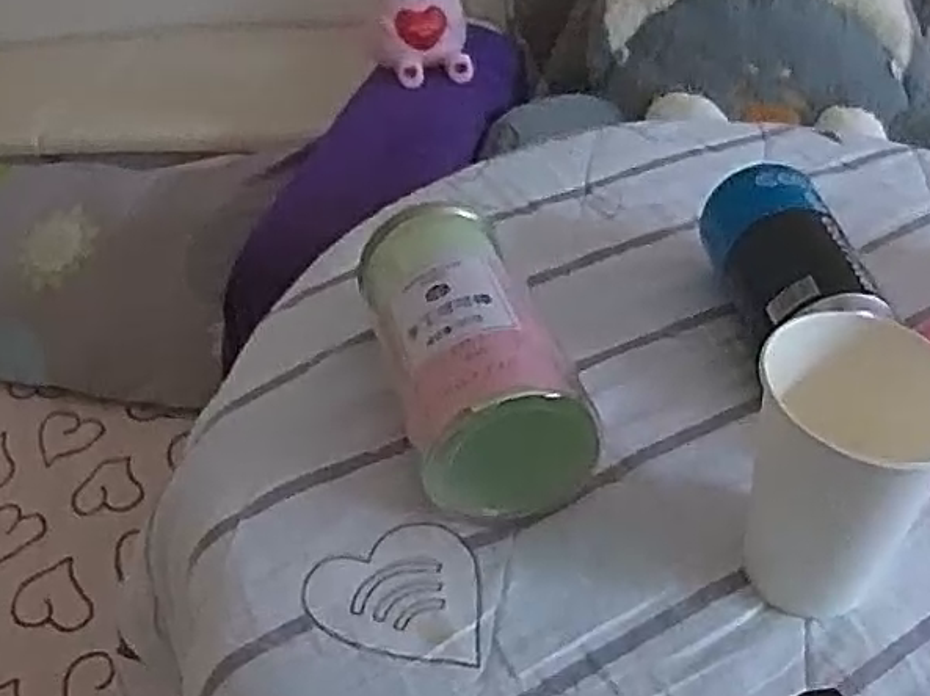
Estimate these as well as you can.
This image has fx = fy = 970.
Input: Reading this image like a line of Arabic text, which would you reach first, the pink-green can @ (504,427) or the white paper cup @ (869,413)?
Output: The white paper cup
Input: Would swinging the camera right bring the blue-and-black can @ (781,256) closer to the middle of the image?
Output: Yes
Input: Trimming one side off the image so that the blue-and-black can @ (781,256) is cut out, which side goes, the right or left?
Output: Right
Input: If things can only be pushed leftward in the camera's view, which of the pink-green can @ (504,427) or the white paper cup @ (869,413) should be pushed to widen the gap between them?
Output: The pink-green can
